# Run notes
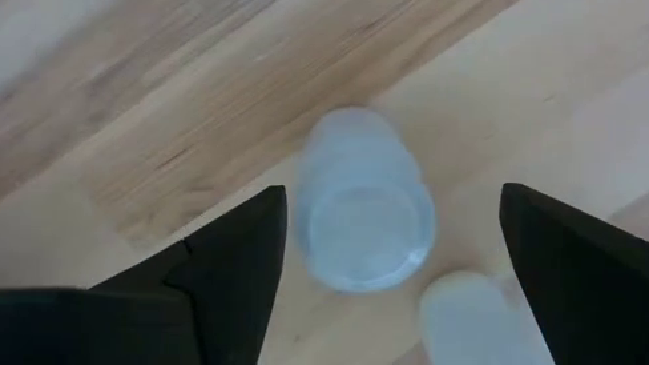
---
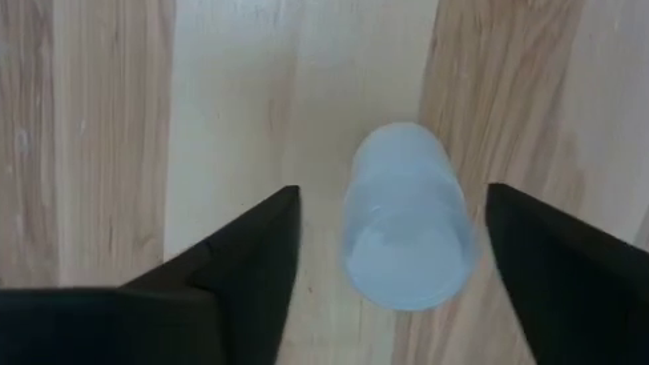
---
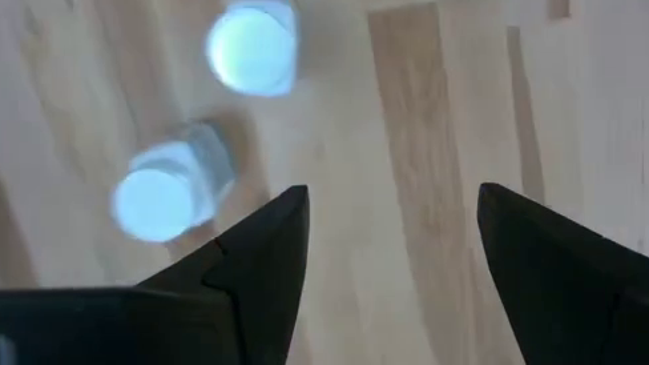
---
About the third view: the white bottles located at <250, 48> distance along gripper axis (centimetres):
9.6
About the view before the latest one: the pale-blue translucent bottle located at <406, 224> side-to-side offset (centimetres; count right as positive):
0.1
